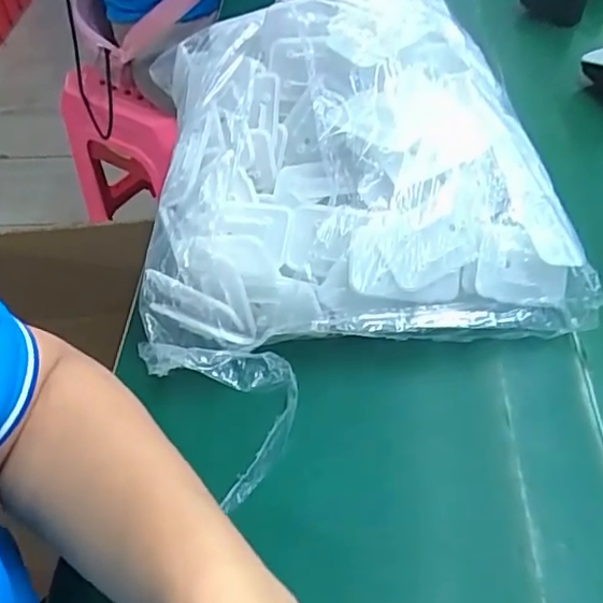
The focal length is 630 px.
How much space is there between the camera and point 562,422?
368 mm

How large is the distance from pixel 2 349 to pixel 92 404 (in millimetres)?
45

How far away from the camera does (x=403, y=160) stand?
38.7cm

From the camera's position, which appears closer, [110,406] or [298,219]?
[110,406]

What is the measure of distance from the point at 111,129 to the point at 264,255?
0.763m

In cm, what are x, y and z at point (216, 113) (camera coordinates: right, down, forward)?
(-6.0, -13.4, 45.3)

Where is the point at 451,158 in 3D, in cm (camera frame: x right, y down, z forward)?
(9.2, -8.8, 39.1)

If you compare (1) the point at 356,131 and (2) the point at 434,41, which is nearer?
(1) the point at 356,131

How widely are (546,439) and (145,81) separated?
0.840m

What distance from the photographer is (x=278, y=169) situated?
1.519ft

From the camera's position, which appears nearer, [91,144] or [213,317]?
[213,317]

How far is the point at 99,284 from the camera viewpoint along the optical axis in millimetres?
732

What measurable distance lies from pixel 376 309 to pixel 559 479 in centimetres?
13.9

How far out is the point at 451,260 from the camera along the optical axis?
381 millimetres

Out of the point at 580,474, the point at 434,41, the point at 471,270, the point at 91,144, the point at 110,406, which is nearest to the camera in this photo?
the point at 110,406

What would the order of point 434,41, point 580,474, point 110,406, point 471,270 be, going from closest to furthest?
point 110,406, point 580,474, point 471,270, point 434,41

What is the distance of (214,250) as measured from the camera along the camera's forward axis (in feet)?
1.239

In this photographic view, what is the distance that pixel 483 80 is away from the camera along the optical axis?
443mm

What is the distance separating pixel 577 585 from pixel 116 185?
4.118 ft

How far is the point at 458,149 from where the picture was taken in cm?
39.4

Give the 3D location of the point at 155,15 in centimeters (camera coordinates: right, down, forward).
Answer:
(-20.4, -39.9, 89.2)

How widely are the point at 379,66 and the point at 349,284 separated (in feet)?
0.485

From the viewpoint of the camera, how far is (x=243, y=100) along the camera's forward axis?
0.444m
